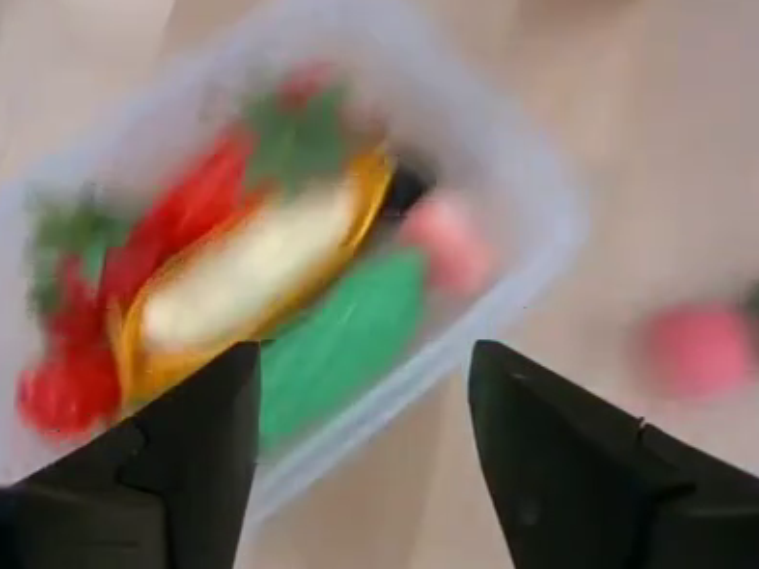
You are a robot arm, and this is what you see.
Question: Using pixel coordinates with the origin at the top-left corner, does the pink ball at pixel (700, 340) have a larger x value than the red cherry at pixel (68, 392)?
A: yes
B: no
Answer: A

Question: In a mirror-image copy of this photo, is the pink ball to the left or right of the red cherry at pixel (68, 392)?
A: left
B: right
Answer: A

